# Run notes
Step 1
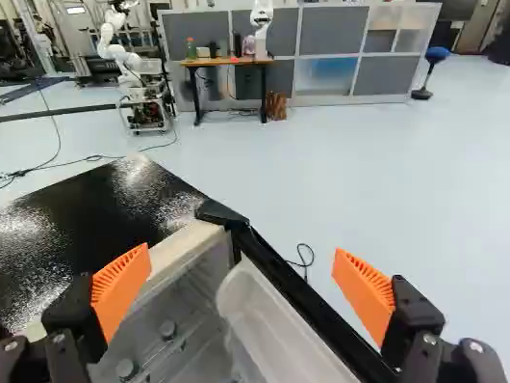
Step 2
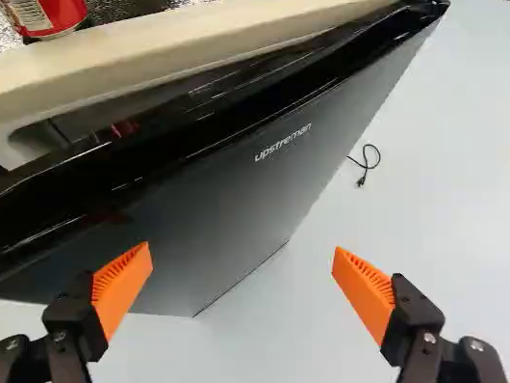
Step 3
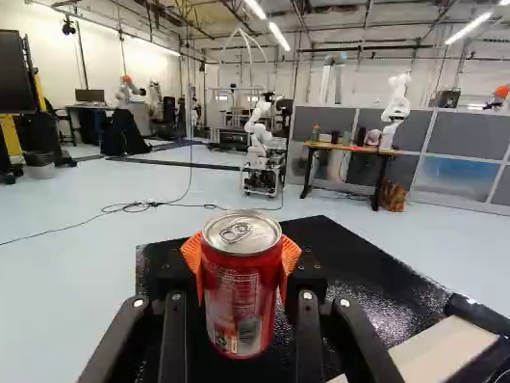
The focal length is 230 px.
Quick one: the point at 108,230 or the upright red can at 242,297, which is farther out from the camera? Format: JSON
{"estimate": "point at 108,230"}
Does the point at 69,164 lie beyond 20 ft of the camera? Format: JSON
{"estimate": false}
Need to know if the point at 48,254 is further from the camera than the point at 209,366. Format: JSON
{"estimate": true}
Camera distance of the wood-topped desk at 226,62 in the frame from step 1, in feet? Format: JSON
{"estimate_ft": 8.8}
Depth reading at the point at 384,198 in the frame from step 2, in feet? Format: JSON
{"estimate_ft": 3.6}
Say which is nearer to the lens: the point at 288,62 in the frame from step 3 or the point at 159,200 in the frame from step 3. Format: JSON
{"estimate": "point at 159,200 in the frame from step 3"}
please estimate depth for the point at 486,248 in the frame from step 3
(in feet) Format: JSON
{"estimate_ft": 7.2}
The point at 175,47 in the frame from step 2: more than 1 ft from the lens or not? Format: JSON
{"estimate": false}
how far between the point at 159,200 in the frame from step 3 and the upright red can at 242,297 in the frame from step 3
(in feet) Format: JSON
{"estimate_ft": 9.1}
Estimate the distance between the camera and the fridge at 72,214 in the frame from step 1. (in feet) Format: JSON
{"estimate_ft": 1.4}
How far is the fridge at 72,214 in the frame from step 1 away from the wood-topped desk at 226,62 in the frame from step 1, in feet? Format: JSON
{"estimate_ft": 8.9}
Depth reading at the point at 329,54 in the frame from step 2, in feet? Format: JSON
{"estimate_ft": 0.7}
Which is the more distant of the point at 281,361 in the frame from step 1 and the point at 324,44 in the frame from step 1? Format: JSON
{"estimate": "point at 324,44 in the frame from step 1"}
